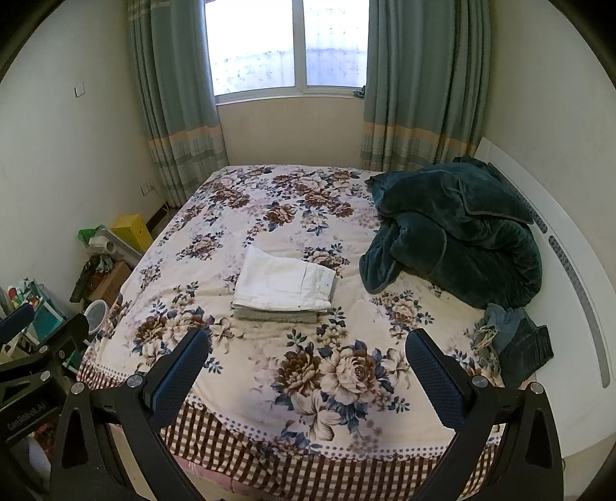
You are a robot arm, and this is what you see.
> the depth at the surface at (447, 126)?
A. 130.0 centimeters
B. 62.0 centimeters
A.
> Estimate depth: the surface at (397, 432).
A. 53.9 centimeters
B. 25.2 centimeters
A.
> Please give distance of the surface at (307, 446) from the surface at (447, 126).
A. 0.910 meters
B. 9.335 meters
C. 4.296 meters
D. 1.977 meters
D.
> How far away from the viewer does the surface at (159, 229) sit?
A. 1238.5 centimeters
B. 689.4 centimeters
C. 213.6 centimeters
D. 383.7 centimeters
C.
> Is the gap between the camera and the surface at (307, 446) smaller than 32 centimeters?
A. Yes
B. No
B.
